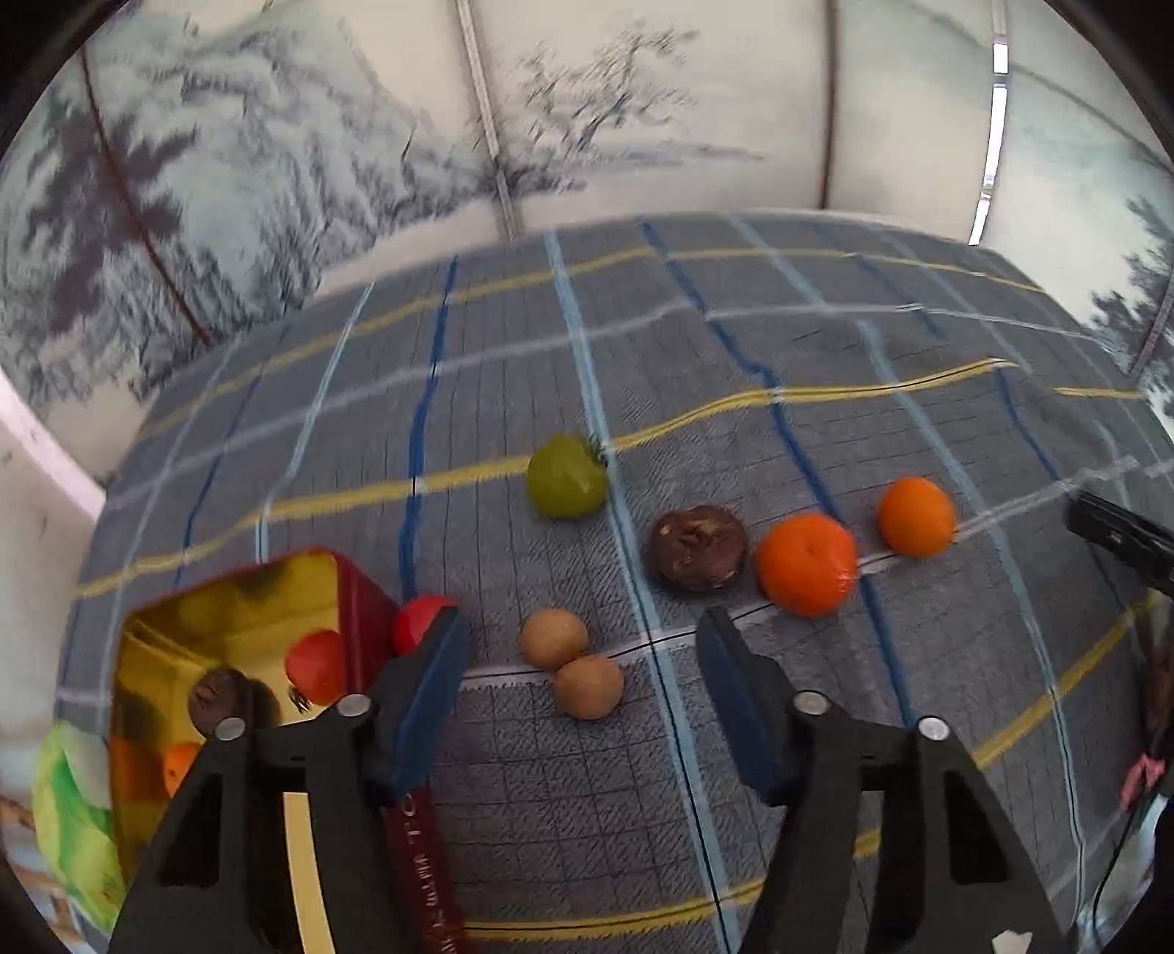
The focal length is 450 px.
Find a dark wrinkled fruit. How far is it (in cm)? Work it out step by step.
Position in the image: (698, 547)
Edge pixels: (644, 549), (748, 549)
Size in pixels = 748 - 644 = 104 px
Physical size ~ 4.3 cm
Distance = focal length * physical size / size in pixels = 450 * 4.3 / 104 = 18.6 cm
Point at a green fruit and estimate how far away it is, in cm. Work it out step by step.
Position in the image: (566, 478)
Edge pixels: (567, 433), (567, 519)
Size in pixels = 519 - 433 = 86 px
Physical size ~ 3.8 cm
Distance = focal length * physical size / size in pixels = 450 * 3.8 / 86 = 19.9 cm
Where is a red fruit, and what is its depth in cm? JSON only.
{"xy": [316, 665], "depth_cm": 15.2}
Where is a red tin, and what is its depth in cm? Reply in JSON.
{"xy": [243, 624], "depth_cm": 18.5}
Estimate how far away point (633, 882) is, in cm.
11.8
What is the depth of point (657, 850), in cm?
12.4
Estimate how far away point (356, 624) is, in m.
0.147
